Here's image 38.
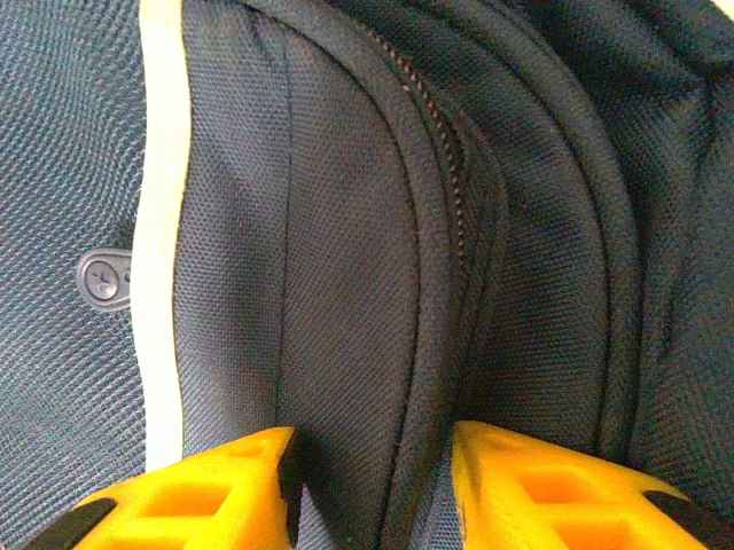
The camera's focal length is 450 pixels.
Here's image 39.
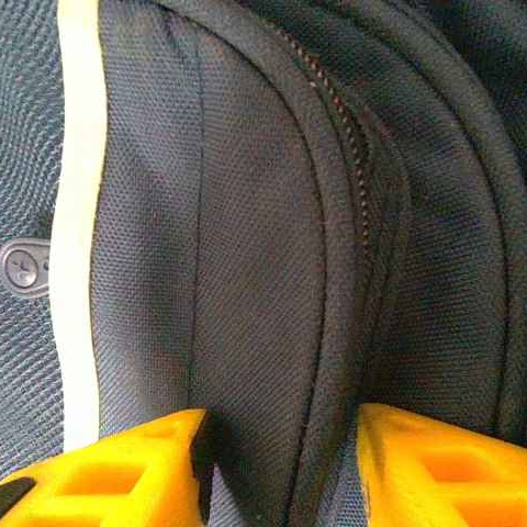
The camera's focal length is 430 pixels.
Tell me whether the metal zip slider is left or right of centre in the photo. Left
